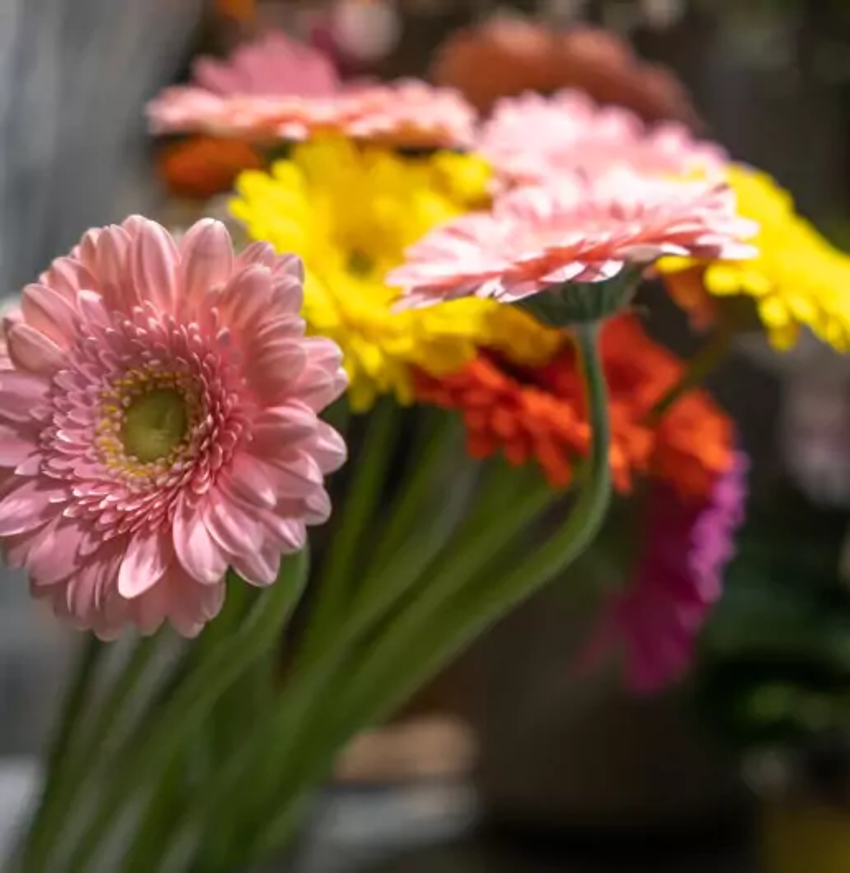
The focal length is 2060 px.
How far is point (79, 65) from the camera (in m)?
0.90
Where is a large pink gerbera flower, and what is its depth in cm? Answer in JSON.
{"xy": [570, 236], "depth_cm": 56.5}
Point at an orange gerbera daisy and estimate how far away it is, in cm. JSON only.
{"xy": [564, 422], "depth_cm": 60.9}
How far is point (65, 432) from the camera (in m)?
0.53
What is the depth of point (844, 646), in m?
0.84
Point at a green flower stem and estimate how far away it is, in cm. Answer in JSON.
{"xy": [447, 616], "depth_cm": 66.1}
